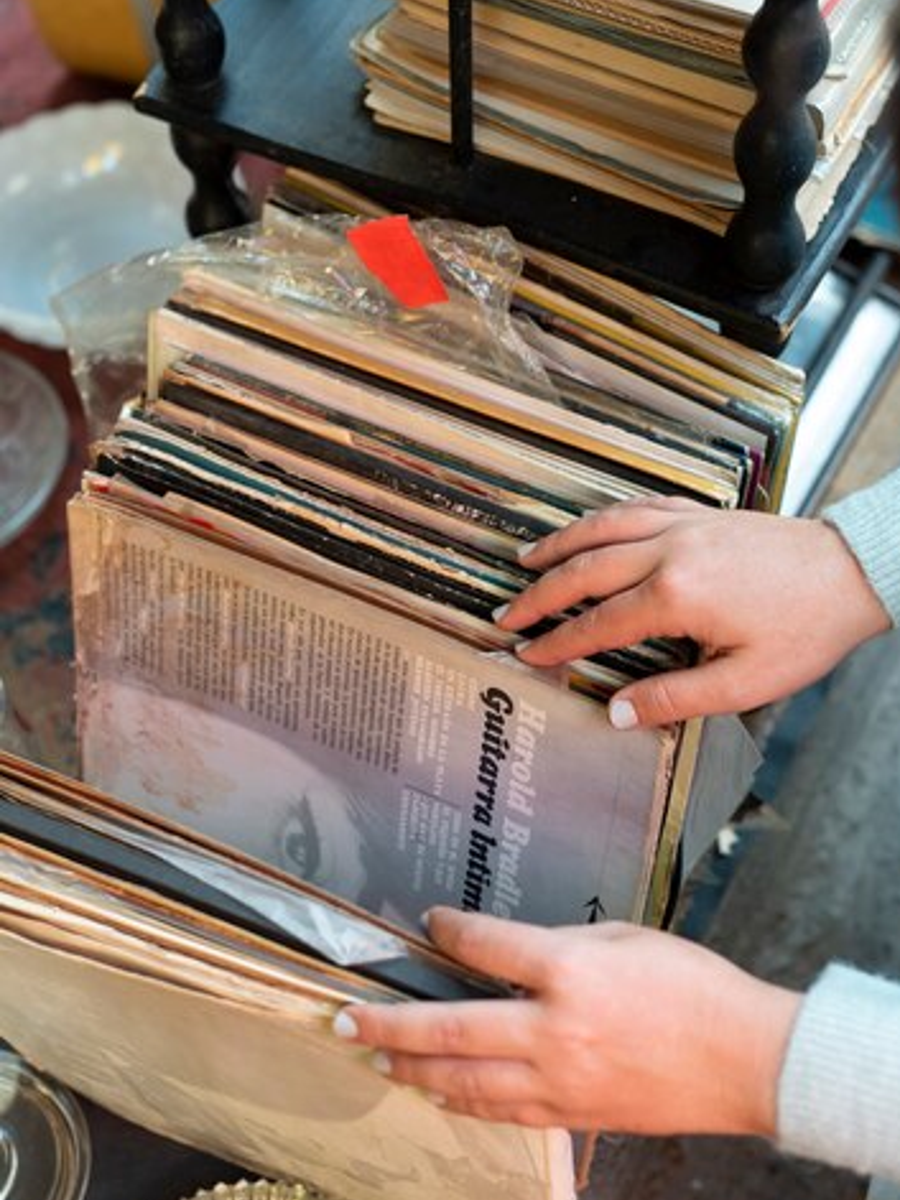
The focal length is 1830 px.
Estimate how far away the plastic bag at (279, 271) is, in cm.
109.3
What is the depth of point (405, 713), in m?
1.068
